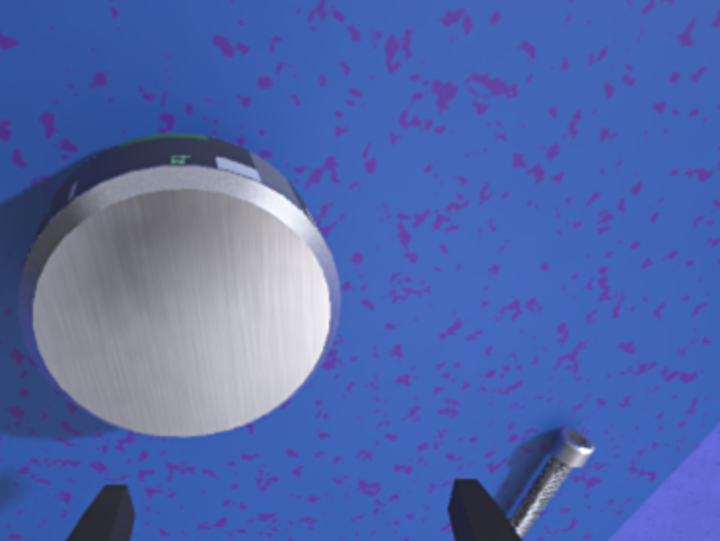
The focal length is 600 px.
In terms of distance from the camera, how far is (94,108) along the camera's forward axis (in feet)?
0.51

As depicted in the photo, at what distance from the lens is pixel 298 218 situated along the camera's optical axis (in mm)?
152

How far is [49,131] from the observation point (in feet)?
0.51

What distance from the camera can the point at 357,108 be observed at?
0.18 m

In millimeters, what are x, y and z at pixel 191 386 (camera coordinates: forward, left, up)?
(163, 48, -33)

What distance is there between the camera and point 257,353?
0.16 metres

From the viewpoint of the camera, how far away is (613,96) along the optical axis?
20.0 centimetres

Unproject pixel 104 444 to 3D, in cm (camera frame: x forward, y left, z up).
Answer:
(20.6, 9.5, -6.4)

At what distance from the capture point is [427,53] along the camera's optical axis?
0.18m

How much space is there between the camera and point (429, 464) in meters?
0.26

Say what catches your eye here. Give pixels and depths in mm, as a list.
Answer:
- bolt [565, 456]: 260 mm
- can [178, 287]: 148 mm
